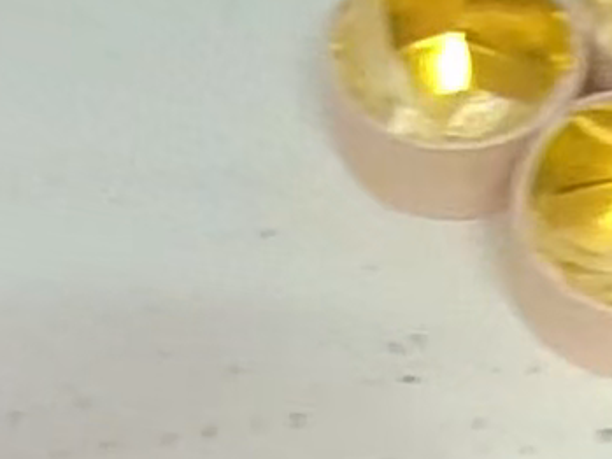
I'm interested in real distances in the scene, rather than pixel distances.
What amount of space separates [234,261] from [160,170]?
1.88 inches

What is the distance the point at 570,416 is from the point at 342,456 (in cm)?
7.2

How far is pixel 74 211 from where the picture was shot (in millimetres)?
437

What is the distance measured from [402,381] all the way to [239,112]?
12.1cm

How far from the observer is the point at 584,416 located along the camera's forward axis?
0.378 metres

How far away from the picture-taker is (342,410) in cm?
38.7

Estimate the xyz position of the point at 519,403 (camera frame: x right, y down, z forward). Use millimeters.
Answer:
(67, 55, 384)

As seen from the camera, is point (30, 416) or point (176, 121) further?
point (176, 121)

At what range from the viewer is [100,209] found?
437 millimetres

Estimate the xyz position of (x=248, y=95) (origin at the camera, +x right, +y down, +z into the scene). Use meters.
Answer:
(-0.020, -0.047, 0.459)

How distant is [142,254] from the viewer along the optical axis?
425 mm

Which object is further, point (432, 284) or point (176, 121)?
point (176, 121)

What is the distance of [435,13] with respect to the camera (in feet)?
1.396

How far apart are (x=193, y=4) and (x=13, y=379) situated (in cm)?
16.3

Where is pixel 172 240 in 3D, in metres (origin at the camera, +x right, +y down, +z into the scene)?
(-0.044, 0.004, 0.426)

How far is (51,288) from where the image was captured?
42.1 centimetres

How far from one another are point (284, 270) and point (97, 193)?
0.072 meters

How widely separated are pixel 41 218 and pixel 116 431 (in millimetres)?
87

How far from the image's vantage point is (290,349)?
1.312 feet

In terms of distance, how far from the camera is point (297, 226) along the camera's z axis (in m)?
0.424
